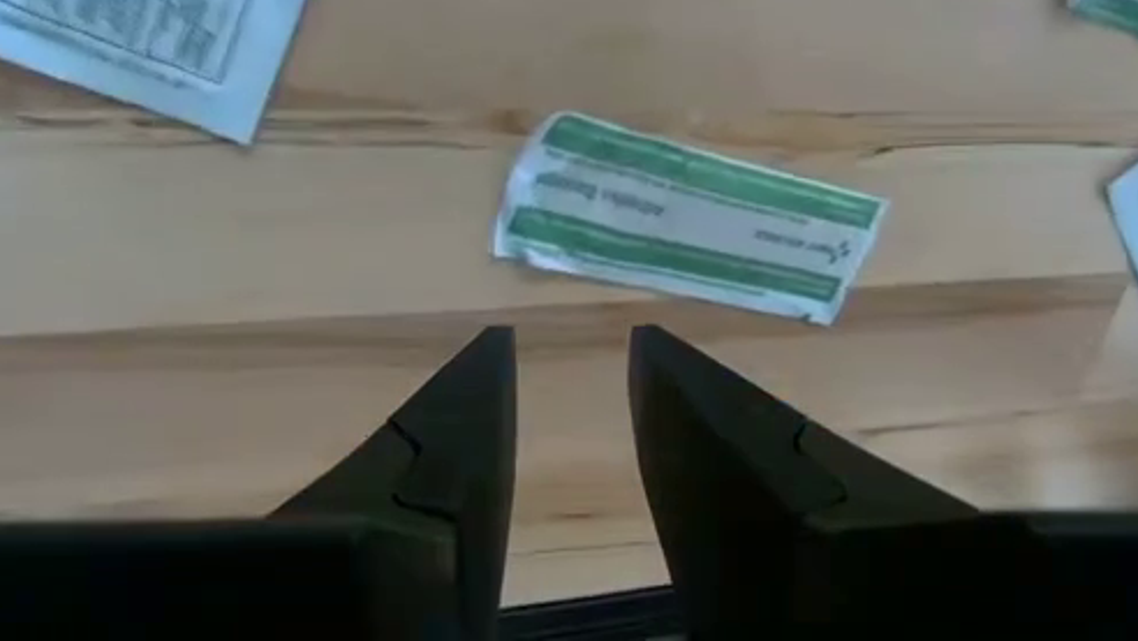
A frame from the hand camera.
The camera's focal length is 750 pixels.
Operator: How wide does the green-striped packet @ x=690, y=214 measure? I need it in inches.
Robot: roughly 1.3 in
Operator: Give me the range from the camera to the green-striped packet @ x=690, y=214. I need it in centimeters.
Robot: It's about 16.0 cm away.
